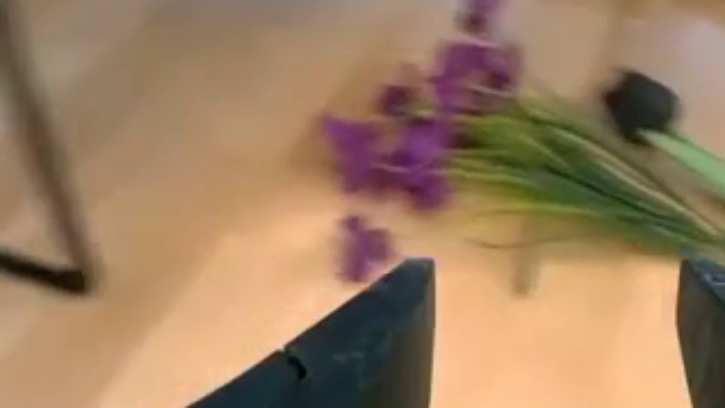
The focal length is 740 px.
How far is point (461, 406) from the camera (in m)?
0.30
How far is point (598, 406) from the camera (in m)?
0.30
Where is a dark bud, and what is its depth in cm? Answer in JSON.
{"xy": [639, 101], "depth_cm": 40.9}
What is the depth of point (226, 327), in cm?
31.2
